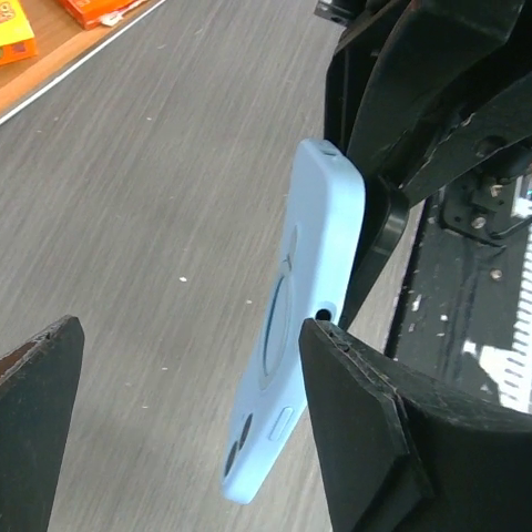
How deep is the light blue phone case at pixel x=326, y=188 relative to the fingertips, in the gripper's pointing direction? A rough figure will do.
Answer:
About 0.03 meters.
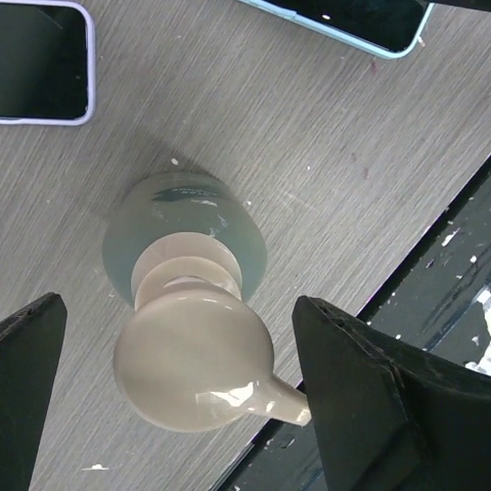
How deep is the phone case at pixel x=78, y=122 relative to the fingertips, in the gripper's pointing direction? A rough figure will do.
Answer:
About 0.17 meters.
